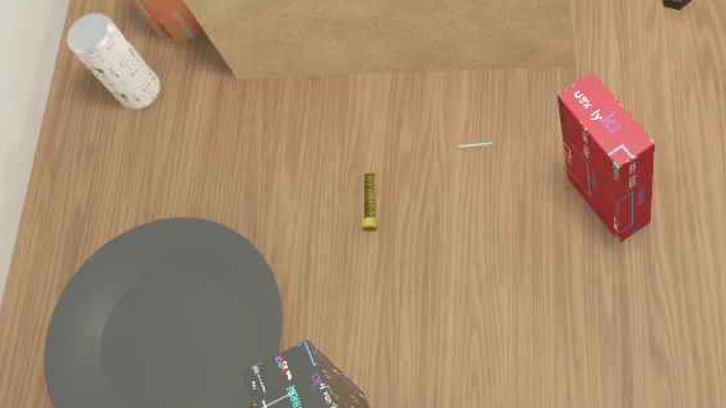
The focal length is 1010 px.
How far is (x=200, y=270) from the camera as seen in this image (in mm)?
1123

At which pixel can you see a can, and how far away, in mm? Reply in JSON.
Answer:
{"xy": [113, 60], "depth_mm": 1138}

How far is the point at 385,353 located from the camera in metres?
1.041

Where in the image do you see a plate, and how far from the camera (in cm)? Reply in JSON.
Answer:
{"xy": [161, 338], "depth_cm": 110.3}

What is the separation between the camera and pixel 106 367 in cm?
110.5

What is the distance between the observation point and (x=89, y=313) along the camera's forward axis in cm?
112.8

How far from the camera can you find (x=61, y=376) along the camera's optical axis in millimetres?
1100

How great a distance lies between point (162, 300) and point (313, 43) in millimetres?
324

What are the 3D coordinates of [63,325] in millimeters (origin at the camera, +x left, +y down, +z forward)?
(321, 130, 1123)

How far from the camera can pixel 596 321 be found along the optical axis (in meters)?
1.001

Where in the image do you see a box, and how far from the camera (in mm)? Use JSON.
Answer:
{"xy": [606, 157], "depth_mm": 875}

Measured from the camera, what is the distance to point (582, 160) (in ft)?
3.148

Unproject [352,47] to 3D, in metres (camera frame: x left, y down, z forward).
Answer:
(0.012, -0.174, 1.127)

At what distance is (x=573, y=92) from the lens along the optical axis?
90.0cm
